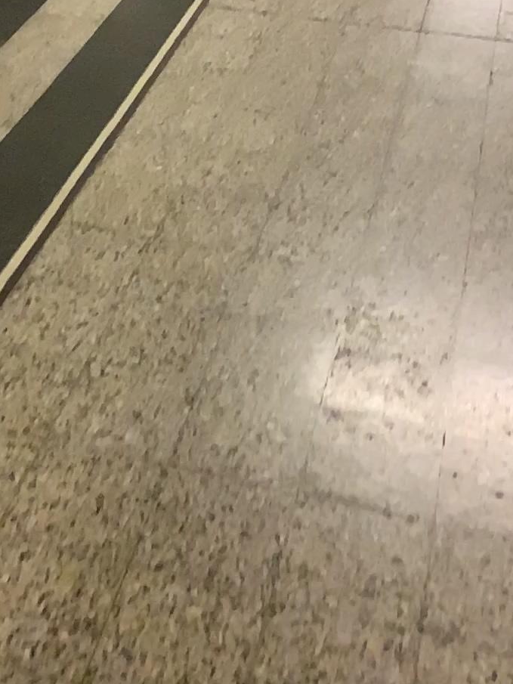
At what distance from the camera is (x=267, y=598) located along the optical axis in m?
1.68

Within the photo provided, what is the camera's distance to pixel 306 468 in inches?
74.1

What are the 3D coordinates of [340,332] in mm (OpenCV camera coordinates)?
(148, -18, 2153)

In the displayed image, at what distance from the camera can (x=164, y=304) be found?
2.19 meters

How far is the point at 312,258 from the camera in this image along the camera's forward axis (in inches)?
91.4

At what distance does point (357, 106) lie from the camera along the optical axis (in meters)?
2.85

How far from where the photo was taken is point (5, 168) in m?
2.53

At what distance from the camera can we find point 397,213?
8.11ft

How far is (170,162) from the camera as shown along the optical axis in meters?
2.59

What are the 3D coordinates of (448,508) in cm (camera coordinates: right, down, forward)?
(28, 24, 184)

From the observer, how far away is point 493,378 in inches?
82.2

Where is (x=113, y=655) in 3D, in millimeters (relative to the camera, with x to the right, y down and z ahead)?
(-183, 397, 1585)
